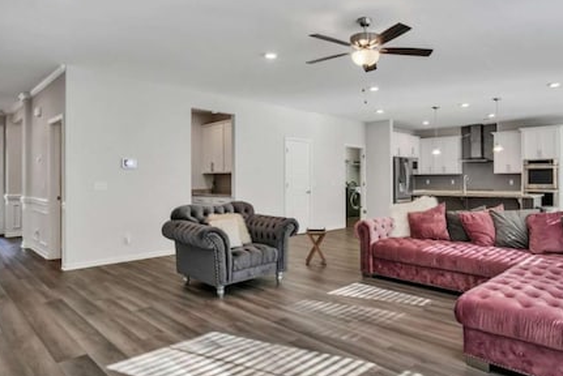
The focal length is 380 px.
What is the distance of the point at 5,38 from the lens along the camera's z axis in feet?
14.3

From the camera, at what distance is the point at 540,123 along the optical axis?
8942mm

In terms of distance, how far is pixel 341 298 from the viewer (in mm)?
3879

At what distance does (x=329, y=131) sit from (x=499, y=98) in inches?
143

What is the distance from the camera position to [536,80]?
216 inches

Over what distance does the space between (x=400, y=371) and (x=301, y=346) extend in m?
0.74

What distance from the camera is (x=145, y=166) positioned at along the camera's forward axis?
601 cm

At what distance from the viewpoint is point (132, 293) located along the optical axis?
4237mm

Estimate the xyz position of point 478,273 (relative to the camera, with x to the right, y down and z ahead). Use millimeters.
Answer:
(1995, 859, 3669)

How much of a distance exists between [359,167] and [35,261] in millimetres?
7476

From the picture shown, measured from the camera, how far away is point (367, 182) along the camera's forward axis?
9.78 metres

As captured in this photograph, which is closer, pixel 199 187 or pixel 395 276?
pixel 395 276

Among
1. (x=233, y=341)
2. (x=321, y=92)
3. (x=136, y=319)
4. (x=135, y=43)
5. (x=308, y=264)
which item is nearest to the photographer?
(x=233, y=341)

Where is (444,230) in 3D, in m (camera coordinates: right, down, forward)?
(2.04, 0.52, 4.55)

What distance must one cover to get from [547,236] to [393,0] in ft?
9.41

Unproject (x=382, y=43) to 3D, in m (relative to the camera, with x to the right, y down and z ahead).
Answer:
(0.89, -1.26, 3.22)

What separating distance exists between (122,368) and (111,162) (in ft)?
12.2

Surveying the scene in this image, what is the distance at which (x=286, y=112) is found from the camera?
790cm

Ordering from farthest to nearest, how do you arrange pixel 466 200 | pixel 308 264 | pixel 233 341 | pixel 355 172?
1. pixel 355 172
2. pixel 466 200
3. pixel 308 264
4. pixel 233 341

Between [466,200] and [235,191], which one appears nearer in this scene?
[235,191]

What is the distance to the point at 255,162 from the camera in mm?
7364

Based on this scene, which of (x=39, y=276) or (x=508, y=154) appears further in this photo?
(x=508, y=154)

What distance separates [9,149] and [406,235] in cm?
869
